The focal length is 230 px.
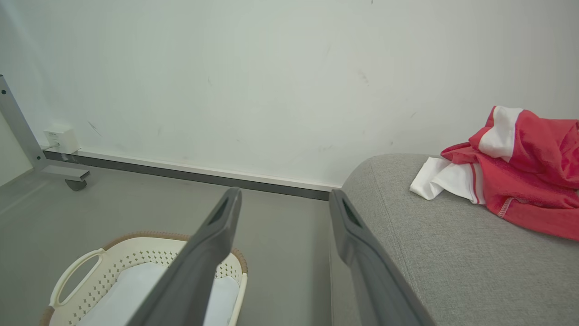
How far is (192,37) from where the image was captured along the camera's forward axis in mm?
610

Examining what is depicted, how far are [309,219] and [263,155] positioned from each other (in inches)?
10.27

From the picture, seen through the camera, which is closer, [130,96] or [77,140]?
[130,96]

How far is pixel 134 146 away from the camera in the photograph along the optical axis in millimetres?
812

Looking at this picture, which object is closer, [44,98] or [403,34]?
[403,34]

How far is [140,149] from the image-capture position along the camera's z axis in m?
0.816

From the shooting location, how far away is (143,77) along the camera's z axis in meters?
0.682

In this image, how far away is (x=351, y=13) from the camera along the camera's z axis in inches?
21.17

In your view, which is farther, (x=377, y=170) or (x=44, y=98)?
(x=44, y=98)

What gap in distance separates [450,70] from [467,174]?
1.279 ft

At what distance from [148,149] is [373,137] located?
0.767m

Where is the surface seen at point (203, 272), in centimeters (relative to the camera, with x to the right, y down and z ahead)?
(-2.8, 3.5, 6.9)

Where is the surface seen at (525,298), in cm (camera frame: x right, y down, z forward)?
(21.4, 12.1, 18.2)

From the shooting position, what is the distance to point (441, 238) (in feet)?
0.826

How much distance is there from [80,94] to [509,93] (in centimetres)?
126.2

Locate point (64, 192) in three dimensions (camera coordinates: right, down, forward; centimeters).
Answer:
(-78.4, 9.9, 74.4)

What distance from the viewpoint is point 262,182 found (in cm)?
79.6

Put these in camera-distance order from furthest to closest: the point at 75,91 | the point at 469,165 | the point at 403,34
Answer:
the point at 75,91 → the point at 403,34 → the point at 469,165

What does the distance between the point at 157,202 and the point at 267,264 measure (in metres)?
0.439

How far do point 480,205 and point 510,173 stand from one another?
0.051 meters

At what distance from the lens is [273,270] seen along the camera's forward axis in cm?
56.1

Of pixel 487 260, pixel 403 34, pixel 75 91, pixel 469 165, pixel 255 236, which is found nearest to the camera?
pixel 487 260

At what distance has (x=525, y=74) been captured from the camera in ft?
1.757
